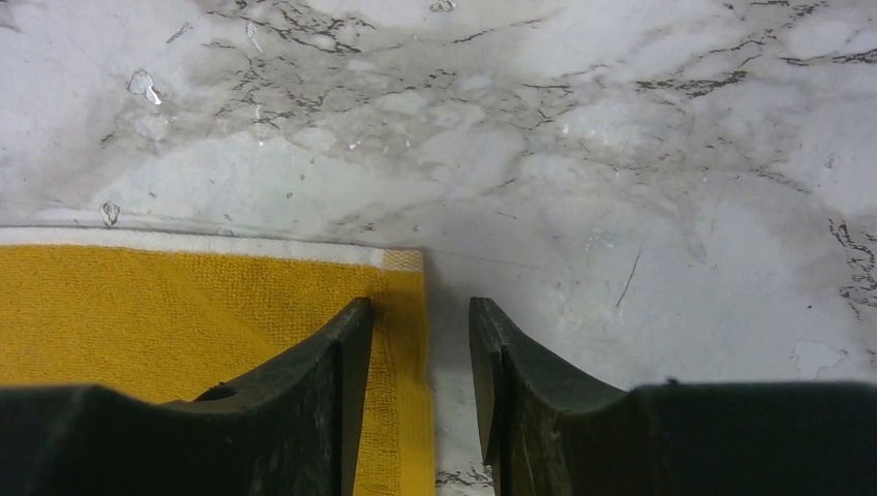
| side shift to align with the yellow cloth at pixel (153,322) | 99 mm to the left. |
